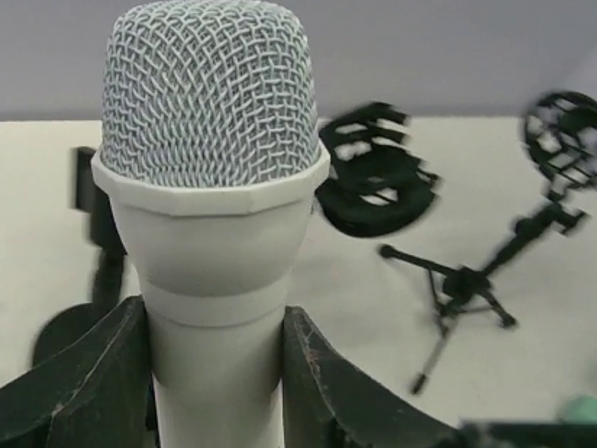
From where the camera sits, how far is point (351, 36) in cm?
73.8

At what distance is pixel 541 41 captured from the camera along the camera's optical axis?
0.895m

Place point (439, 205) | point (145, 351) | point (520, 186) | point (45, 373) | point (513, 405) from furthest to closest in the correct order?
point (520, 186)
point (439, 205)
point (513, 405)
point (145, 351)
point (45, 373)

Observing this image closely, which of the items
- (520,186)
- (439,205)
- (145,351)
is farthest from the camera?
(520,186)

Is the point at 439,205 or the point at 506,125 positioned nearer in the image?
the point at 439,205

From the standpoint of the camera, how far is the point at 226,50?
4.08 inches

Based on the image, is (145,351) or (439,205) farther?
(439,205)

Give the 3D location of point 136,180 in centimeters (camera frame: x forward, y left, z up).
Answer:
(10.5, 3.0, 0.8)

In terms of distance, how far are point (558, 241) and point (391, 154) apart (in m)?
0.486

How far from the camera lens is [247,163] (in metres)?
0.105

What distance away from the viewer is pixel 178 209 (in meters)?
0.101

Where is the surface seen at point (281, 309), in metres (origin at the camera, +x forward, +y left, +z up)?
(0.132, 0.004, -0.020)

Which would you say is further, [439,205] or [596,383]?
[439,205]

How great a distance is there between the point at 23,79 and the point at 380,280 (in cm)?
45.6

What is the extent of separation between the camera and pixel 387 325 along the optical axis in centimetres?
63.1

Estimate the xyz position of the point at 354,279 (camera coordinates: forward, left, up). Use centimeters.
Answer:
(65.5, -6.2, -6.3)

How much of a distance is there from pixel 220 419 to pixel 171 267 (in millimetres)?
47

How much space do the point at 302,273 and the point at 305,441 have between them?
1.804 feet

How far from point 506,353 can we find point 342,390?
2.076 ft

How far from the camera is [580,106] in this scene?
55.8 cm

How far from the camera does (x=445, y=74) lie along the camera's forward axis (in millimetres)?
872

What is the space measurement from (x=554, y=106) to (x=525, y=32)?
13.61 inches

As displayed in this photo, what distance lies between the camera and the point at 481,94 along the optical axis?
0.950m
